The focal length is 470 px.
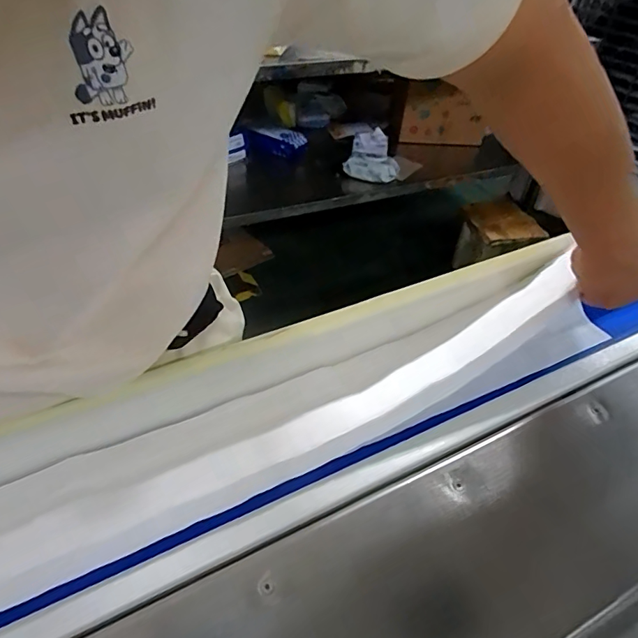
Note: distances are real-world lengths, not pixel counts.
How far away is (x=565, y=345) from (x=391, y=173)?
46.38 inches

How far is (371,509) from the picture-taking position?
31.88 inches

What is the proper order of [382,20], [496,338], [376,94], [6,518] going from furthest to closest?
[376,94], [496,338], [6,518], [382,20]

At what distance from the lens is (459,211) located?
184.4 cm

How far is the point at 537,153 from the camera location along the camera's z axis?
0.39 metres

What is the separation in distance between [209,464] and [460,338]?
304 millimetres

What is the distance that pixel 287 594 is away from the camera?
2.492ft

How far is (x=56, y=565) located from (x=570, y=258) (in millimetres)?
563

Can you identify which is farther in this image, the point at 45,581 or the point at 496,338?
the point at 496,338

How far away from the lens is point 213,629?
2.296 ft

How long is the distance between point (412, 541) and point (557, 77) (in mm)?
693

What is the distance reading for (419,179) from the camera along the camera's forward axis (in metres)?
1.85

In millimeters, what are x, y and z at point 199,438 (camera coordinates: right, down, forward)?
(-117, 117, 457)

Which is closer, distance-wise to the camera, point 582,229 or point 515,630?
point 582,229

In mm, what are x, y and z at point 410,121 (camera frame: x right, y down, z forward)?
(361, -785, 1853)

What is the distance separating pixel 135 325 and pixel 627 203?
412 mm

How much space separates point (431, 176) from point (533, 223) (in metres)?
0.44

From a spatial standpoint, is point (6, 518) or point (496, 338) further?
point (496, 338)

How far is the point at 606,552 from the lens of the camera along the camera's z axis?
59.2cm

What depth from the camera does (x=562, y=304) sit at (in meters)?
0.54

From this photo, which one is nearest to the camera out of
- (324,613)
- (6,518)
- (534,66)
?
(534,66)

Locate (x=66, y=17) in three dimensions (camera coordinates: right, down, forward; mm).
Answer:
(-91, -109, 169)

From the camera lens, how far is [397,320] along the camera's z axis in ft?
1.68
